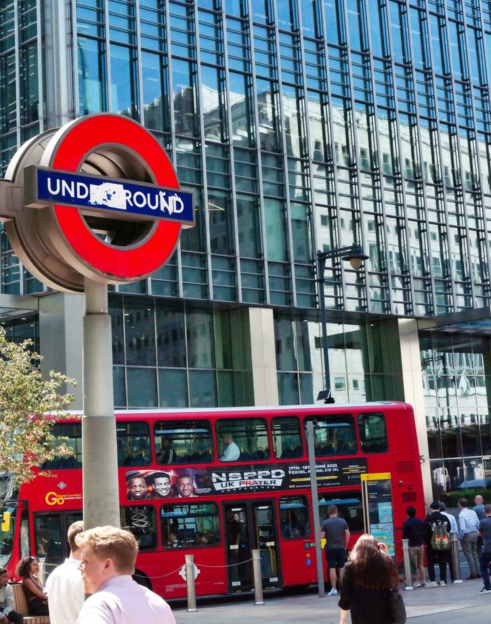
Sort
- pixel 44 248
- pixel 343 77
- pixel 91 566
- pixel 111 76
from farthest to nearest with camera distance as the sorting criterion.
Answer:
pixel 343 77 → pixel 111 76 → pixel 44 248 → pixel 91 566

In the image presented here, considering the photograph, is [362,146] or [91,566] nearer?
[91,566]

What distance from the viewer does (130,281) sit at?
291 inches

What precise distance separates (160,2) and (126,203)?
2475 cm

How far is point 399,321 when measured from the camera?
35.8 meters

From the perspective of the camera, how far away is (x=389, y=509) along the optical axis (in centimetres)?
2094

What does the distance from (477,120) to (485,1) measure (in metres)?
5.69

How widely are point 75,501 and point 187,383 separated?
40.4 feet

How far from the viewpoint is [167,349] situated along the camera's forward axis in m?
30.1

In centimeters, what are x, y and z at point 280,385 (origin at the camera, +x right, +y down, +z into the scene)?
(112, 239, 3230)

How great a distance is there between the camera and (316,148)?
33.8 m

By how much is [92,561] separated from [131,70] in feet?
87.8

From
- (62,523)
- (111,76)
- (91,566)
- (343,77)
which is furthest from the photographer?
(343,77)

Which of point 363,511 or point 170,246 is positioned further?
point 363,511

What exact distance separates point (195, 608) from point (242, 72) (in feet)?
63.1

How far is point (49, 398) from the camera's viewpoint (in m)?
17.3

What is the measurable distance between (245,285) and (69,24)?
30.7 ft

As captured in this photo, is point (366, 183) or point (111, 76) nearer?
point (111, 76)

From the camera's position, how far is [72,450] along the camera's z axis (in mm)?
17804

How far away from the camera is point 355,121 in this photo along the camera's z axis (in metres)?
35.0

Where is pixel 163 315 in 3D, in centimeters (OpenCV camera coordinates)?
(-248, 9, 3006)

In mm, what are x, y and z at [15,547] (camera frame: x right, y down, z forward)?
(-4128, 4232, 17815)

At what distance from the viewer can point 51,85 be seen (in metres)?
27.8
